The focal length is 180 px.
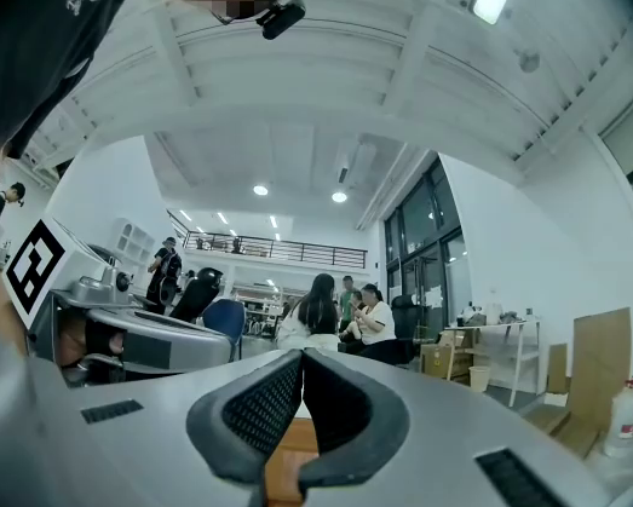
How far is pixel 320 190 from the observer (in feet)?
20.276

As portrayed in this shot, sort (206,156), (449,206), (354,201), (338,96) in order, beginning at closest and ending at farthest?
1. (338,96)
2. (449,206)
3. (206,156)
4. (354,201)

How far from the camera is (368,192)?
601.1cm

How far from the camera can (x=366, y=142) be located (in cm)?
424.8

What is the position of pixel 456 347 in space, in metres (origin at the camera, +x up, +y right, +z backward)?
(-1.223, 1.843, -1.885)

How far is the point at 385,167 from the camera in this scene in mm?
4909

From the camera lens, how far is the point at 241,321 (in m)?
1.569

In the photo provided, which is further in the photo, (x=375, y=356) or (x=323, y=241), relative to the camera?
(x=323, y=241)

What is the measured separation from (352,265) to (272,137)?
510.9 cm

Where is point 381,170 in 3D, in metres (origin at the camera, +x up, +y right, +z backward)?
(2.492, 1.965, -5.009)

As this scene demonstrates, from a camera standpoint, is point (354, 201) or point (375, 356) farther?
point (354, 201)

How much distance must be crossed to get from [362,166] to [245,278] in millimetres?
5598

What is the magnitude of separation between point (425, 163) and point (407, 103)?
3288 millimetres

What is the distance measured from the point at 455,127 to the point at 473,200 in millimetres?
1526

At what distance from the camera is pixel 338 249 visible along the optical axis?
698.0cm

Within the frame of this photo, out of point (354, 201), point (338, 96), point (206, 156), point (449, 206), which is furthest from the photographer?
point (354, 201)

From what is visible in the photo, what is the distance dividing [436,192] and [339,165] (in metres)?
2.672

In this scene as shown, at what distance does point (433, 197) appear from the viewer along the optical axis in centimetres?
379.5

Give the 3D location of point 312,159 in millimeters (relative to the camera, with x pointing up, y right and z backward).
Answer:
(2792, -91, -5007)

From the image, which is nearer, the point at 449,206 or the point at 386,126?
the point at 386,126

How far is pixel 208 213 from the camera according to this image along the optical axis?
262.79 inches

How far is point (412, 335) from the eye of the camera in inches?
74.15

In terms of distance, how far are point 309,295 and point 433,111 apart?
207.9 cm
